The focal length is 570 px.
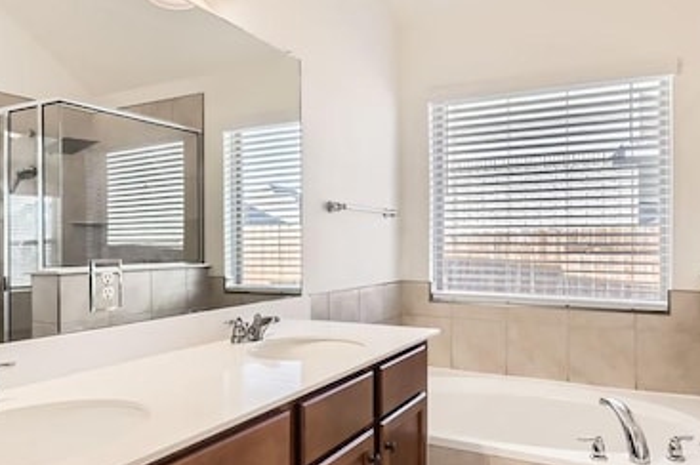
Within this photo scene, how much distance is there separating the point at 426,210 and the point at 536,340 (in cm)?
91

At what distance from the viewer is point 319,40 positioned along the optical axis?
2539 mm

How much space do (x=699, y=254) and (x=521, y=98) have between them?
3.72 ft

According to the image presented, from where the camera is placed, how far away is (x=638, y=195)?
8.93 ft

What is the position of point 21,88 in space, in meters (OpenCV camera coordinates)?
(-0.78, -0.34, 1.37)

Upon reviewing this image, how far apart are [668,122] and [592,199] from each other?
479mm

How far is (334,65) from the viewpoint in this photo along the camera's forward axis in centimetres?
265

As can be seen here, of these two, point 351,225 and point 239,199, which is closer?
point 239,199

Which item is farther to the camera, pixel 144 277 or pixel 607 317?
pixel 607 317

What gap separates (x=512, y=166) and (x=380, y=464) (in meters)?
1.86

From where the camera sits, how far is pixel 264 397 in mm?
1222

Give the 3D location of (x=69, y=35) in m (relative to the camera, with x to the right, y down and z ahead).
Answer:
(-0.72, -0.51, 1.49)

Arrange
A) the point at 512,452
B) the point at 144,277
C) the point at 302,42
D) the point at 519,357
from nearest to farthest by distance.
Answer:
the point at 144,277
the point at 512,452
the point at 302,42
the point at 519,357

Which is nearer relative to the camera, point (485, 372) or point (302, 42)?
point (302, 42)

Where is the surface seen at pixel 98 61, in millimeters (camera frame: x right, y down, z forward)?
(-680, -461, 1562)

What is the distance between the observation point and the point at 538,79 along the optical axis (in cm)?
291

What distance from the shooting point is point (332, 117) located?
262cm

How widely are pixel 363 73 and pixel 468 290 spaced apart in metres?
1.29

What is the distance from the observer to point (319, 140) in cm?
251

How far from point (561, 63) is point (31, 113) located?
7.93 ft

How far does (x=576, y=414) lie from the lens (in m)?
2.65

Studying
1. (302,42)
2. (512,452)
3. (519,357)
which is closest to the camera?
(512,452)

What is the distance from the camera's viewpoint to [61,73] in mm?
1464
